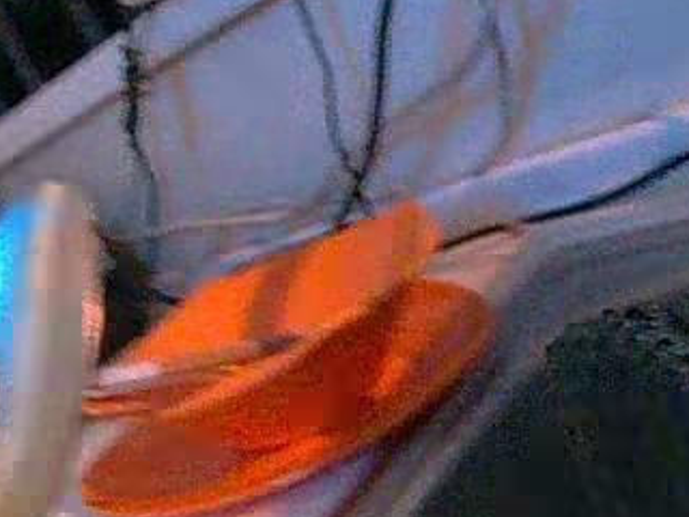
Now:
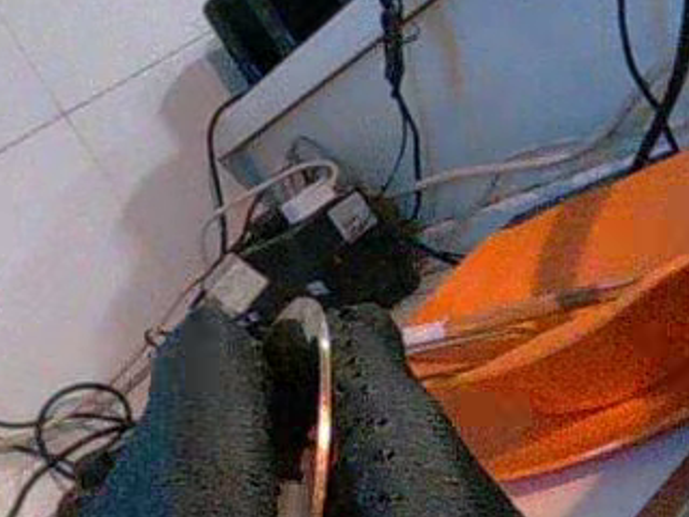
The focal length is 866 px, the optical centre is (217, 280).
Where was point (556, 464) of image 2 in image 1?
[243, 495]
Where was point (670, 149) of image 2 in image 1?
[362, 217]
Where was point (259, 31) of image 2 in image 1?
[8, 67]
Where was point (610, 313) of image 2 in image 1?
[289, 360]
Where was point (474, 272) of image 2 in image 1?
[193, 317]
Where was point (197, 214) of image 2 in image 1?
out of view
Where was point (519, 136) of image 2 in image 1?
[244, 194]
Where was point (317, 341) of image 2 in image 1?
moved
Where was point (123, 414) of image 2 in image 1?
out of view
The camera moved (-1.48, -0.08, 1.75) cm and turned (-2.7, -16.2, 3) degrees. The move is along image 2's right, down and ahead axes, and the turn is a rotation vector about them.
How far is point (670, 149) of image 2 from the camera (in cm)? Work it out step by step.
In image 1: (362, 217)
Lens distortion: small
Without the rotation = (362, 217) rotated by (2.7, 16.2, -3) degrees = (630, 152)
Disparity in x = 630 - 670 = -40 px
Pixels from centre = 630 - 217 = 413 px
Depth = (focal length × move right - pixels from centre × move ahead) / disparity = (866 × (-1.48) - 413 × 1.75) / (-40) = (-1281.68 - 722.75) / (-40) = -2004.43 / (-40) = 50.1 cm
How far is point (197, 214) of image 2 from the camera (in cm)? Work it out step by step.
In image 1: out of view, so can't triangulate
Estimated depth ≈ 92.8 cm
